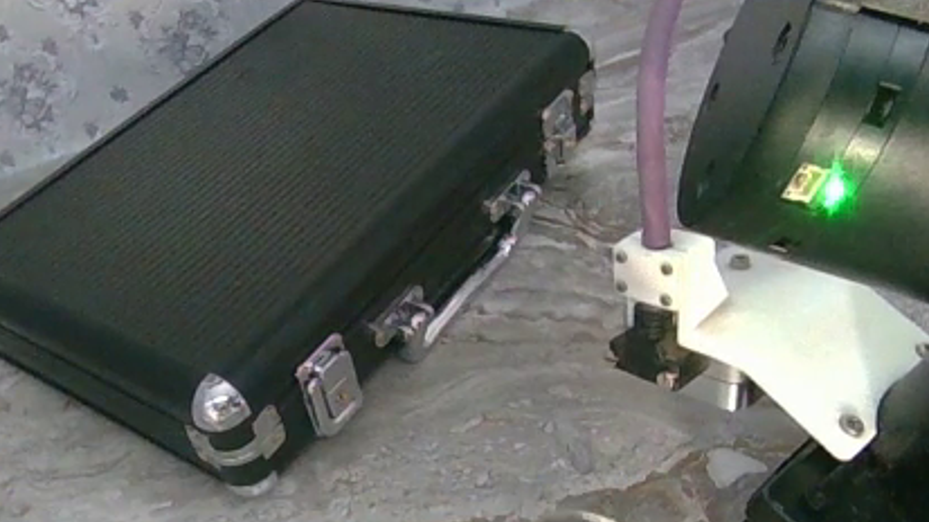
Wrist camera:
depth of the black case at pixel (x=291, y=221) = 39 cm.
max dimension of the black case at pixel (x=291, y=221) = 30 cm.
